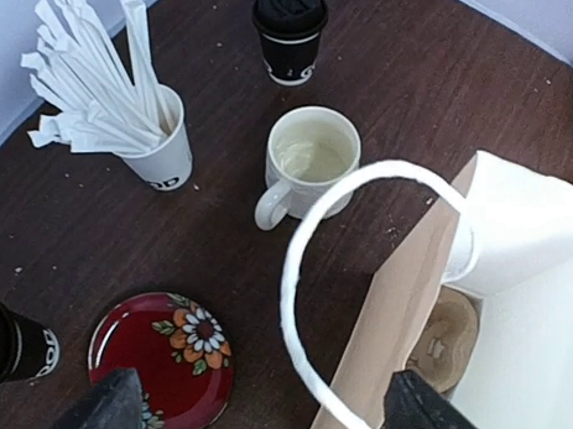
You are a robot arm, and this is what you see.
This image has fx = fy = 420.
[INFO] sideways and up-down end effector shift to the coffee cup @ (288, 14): 2.7 cm right; 7.2 cm up
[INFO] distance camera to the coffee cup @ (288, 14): 43.3 cm
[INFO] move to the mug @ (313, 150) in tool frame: 5.8 cm right; 8.2 cm down; 39.0 cm forward
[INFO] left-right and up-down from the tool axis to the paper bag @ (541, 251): 19.1 cm right; 5.8 cm down
